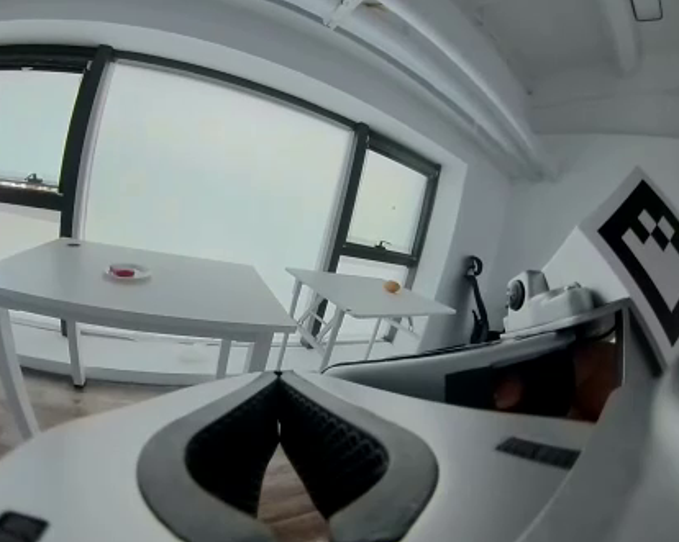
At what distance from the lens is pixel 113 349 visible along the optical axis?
1007 mm

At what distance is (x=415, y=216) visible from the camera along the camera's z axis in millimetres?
2233

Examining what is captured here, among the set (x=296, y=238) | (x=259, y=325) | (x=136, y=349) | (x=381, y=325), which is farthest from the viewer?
(x=381, y=325)

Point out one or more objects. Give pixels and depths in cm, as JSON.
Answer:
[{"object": "white table", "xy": [182, 297], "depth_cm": 57.6}, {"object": "small plate", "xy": [127, 274], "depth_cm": 54.8}]

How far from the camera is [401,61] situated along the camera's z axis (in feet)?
3.683

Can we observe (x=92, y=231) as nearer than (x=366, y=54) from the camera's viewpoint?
Yes

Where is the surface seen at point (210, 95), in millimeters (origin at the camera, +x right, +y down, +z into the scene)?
(-688, -1009, 1074)

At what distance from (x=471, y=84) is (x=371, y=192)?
1.010 metres

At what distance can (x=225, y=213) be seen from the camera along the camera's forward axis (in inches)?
52.42

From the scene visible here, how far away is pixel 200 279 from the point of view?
2.444 feet

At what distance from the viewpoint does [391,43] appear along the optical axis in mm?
976

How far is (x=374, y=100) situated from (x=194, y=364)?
188.4 cm

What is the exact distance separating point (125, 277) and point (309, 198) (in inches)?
49.88

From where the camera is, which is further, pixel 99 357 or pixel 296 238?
pixel 296 238

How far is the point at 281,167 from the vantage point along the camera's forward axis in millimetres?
1447

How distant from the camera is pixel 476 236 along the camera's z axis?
7.583ft

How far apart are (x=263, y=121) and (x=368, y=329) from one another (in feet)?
6.254

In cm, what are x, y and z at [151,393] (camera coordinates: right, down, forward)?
(-91.9, 66.7, 97.3)
